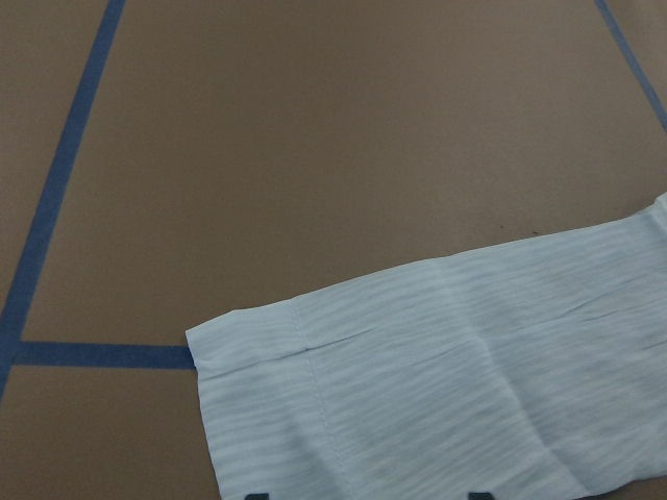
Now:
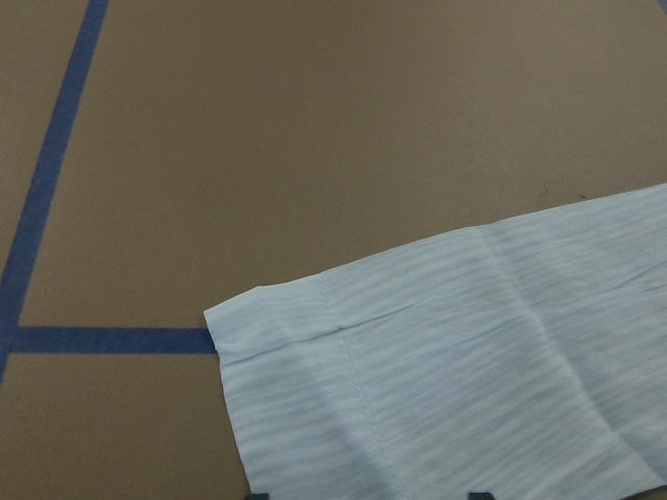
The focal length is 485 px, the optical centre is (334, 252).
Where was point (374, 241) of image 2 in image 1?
[342, 270]
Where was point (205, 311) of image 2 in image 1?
[187, 331]
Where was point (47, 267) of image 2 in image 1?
[47, 288]
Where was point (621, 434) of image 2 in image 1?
[553, 450]
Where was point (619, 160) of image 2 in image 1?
[571, 199]
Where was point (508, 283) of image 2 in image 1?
[460, 311]
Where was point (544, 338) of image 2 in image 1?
[489, 361]
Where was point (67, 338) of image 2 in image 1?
[63, 352]
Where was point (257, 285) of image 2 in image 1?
[234, 309]
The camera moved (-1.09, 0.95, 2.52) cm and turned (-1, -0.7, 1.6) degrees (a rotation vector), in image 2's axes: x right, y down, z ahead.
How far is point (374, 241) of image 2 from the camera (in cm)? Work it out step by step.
Match in image 1: (342, 270)
Lens distortion: small
Corrected for the turn = (342, 270) rotated by (1, 0.7, -1.6) degrees = (348, 261)
Parallax in x = 348 - 374 = -26 px
Pixels from centre = 348 - 334 = 14 px
Depth = (focal length * move right - pixels from centre * move ahead) / parallax = (485 * (-1.09) - 14 * 2.52) / (-26) = (-528.65 - 35.28) / (-26) = -563.93 / (-26) = 21.7 cm
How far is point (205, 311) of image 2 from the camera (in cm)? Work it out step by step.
Match in image 1: (187, 331)
Lens distortion: small
Corrected for the turn = (187, 331) rotated by (1, 0.7, -1.6) degrees = (196, 326)
Parallax in y = 326 - 311 = 15 px
Pixels from centre = 326 - 252 = 74 px
Depth = (focal length * move down - pixels from centre * move ahead) / parallax = (485 * 0.95 - 74 * 2.52) / 15 = (460.75 - 186.48) / 15 = 274.27 / 15 = 18.3 cm
